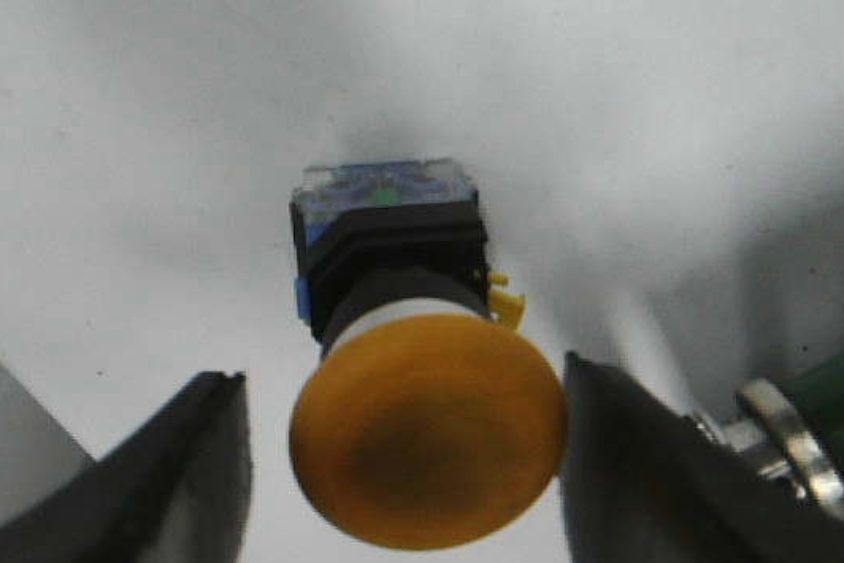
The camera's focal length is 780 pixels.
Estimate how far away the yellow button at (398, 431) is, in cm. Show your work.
Actual span ≈ 3.8 cm
Edge pixels: (291, 431), (565, 431)
Apparent span = 565 - 291 = 274 px
Distance from the camera = focal length × actual span / apparent span = 780 × 3.8 / 274 = 10.8 cm
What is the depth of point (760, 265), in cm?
18.8
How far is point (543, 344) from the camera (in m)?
0.192
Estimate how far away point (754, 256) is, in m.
0.186
